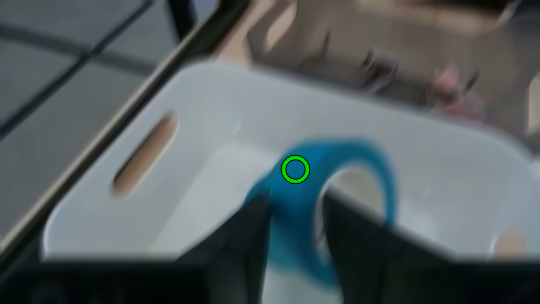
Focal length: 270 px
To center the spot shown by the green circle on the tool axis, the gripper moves 0.1 cm left and 1.5 cm up.
